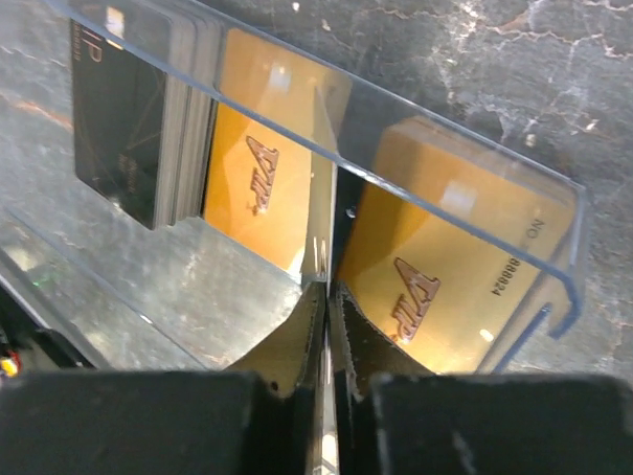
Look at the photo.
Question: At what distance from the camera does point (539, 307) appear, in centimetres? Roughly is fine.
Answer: 13

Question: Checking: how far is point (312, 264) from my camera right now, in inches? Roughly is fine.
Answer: 7

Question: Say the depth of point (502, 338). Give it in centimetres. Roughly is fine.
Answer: 13

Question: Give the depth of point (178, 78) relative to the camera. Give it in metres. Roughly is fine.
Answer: 0.16

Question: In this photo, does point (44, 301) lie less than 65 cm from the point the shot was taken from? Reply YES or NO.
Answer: YES

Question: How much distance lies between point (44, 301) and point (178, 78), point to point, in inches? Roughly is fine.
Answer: 11

